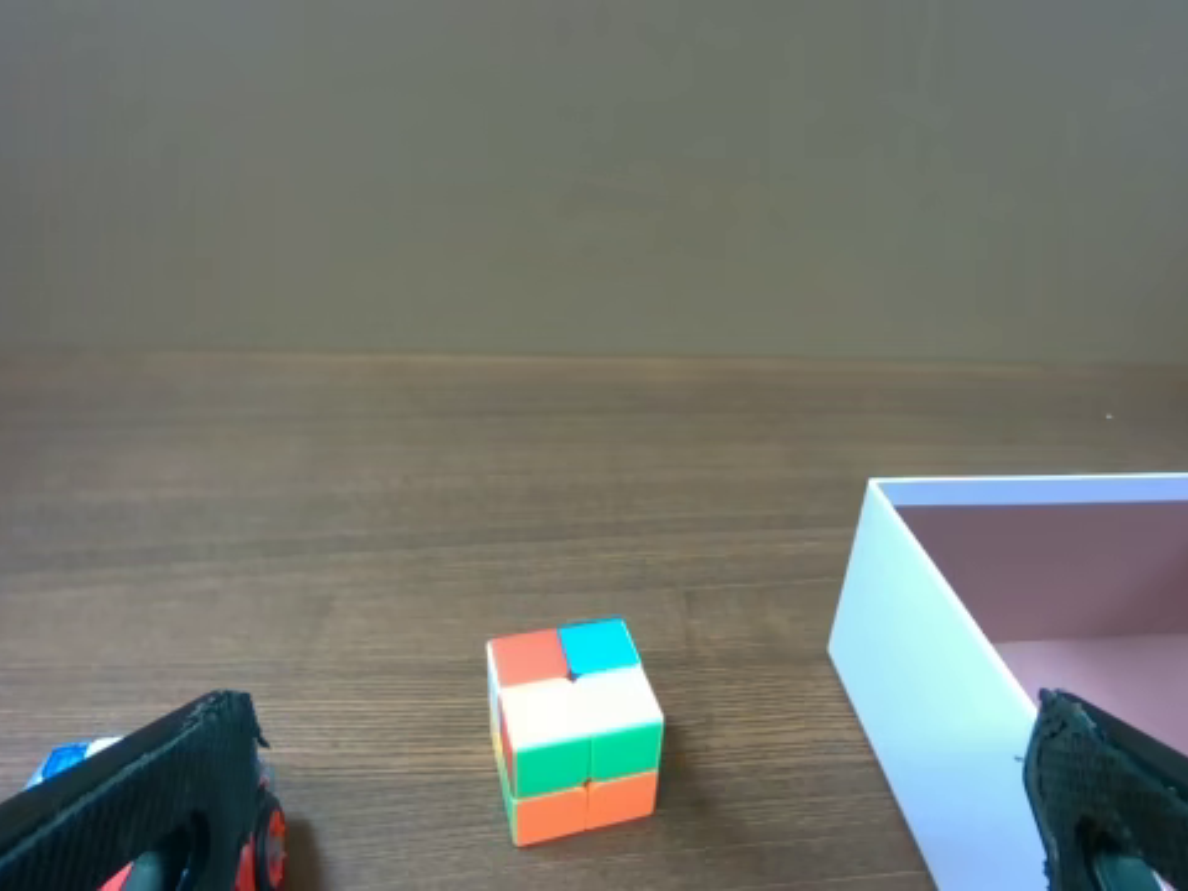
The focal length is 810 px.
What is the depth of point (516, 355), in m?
0.62
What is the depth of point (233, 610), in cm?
35.5
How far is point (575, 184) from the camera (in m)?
0.56
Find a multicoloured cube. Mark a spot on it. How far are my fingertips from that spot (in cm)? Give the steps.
Where the fingertips would meet: at (639, 732), depth ≈ 9.5 cm
Multicoloured cube: at (575, 728), depth ≈ 25.1 cm
Forward = object depth − fingertip depth = 25.1 − 9.5 = 15.6 cm
Right of the fingertips ≈ -2.2 cm
Down from the fingertips ≈ 5.4 cm
Distance = √(forward² + right² + down²) = √(15.6² + (-2.2)² + 5.4²) = 16.7 cm
